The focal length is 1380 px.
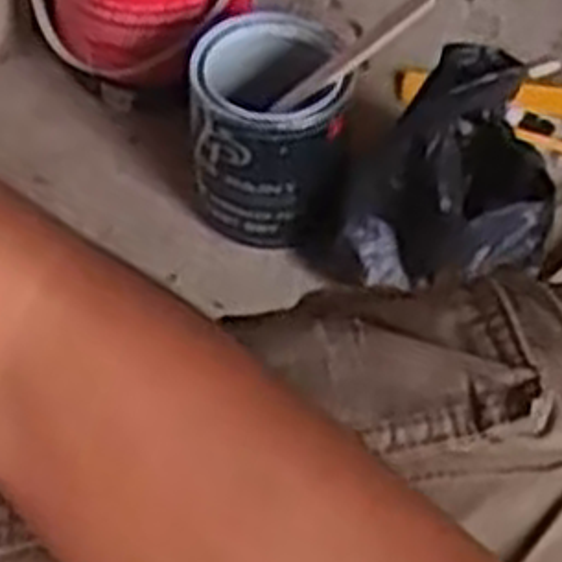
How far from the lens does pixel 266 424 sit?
36.1 cm

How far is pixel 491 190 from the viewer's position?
2.955 feet

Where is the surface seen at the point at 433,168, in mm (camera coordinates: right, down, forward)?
(95, -70, 852)

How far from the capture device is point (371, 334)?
0.43 m

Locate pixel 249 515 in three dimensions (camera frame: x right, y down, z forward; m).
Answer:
(-0.008, 0.059, 0.353)

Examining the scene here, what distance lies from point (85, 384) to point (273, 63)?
601mm

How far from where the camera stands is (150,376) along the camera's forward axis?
14.10 inches

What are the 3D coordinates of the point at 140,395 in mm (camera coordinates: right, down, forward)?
(-36, 29, 357)

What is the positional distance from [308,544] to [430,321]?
0.340 ft

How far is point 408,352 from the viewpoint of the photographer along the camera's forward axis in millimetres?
420

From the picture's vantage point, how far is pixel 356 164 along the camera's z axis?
925mm

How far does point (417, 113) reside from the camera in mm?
919

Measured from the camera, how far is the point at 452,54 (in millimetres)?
917

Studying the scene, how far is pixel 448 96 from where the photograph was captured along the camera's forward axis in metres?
0.90

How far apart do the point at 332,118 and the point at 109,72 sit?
20.6 centimetres

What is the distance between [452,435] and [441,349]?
2.8 centimetres

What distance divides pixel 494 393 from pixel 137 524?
0.373ft
